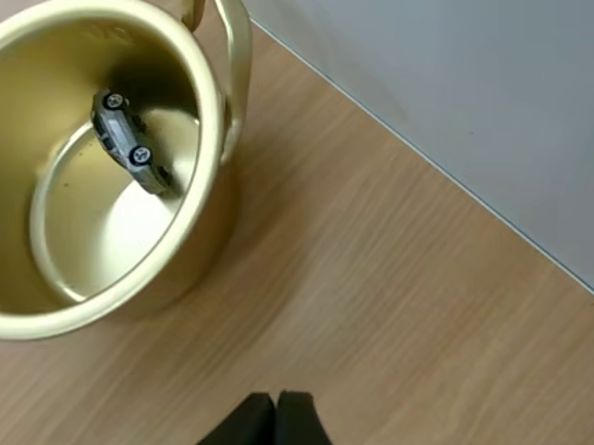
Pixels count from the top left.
Looking through the camera, the point at (84, 245) is about 31cm away.
Looking through the camera, the point at (348, 359) is about 25cm away.
Looking through the camera, the car located at (130, 141) is about 29cm away.
Looking through the camera, the point at (362, 399) is about 24cm away.
Looking through the camera, the point at (469, 351) is about 24cm away.
Looking through the camera, the point at (110, 244) is about 31cm away.
The distance between the lens and the point at (501, 244) is 25cm.
The Euclidean distance from the car located at (130, 141) to the point at (84, 245) measures 7cm.
